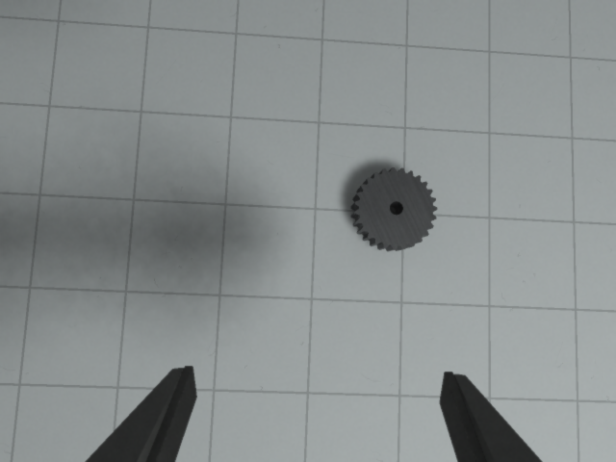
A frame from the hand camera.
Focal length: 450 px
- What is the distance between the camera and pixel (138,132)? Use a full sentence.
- The estimated depth of pixel (138,132) from the camera is 0.244 m.
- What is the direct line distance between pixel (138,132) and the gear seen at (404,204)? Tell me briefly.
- Straight-line distance, pixel (138,132) to the gear seen at (404,204): 0.148 m.
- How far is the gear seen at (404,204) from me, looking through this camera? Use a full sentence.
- Along the camera's viewing axis, the gear seen at (404,204) is 0.233 m out.
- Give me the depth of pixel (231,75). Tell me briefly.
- Along the camera's viewing axis, pixel (231,75) is 0.251 m out.
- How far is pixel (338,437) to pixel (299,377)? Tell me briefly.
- The 3D distance between pixel (338,437) and pixel (299,377) comes to 0.036 m.
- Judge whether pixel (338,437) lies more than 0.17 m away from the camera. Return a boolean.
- True
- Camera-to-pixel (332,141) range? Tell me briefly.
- The range from the camera to pixel (332,141) is 0.250 m.
